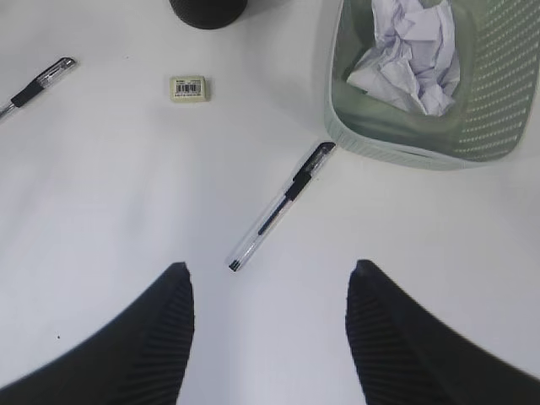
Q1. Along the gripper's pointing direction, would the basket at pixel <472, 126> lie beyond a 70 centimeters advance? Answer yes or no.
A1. no

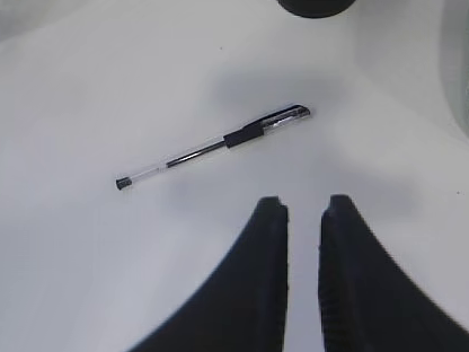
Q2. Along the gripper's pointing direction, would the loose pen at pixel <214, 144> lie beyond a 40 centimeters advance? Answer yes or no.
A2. no

